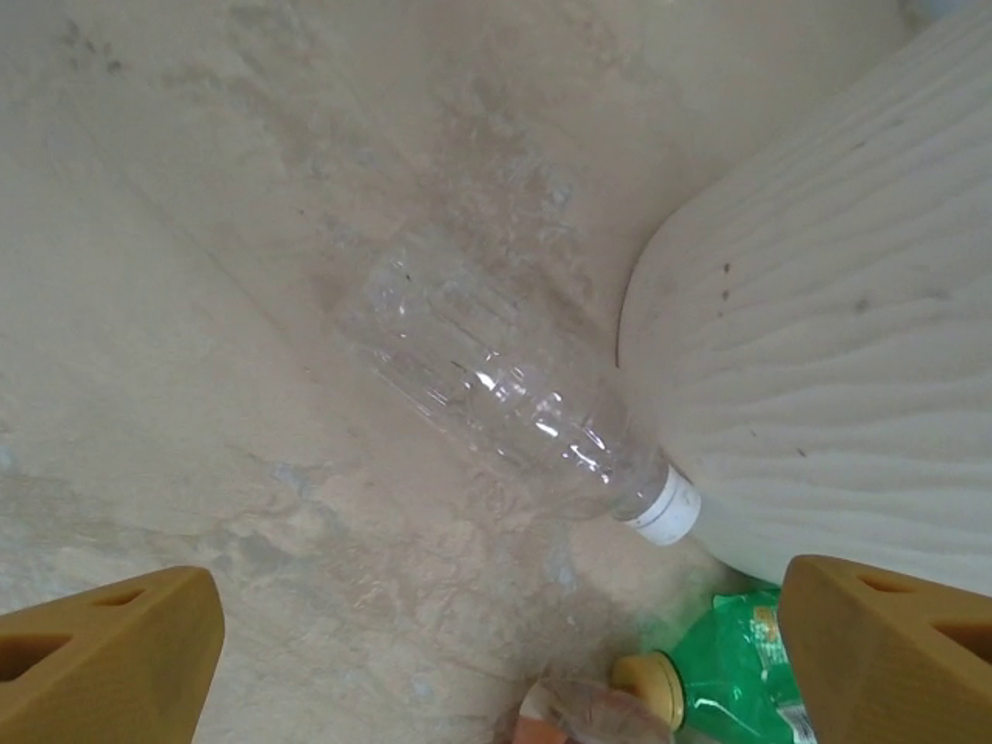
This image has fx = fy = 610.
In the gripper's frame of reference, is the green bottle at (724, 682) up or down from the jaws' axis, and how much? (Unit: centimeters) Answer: down: 16.3 centimeters
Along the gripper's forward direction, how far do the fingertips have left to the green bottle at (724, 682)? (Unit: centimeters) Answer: roughly 10.3 centimeters
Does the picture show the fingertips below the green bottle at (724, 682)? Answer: no
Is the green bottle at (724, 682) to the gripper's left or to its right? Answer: right
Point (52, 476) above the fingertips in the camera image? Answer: yes
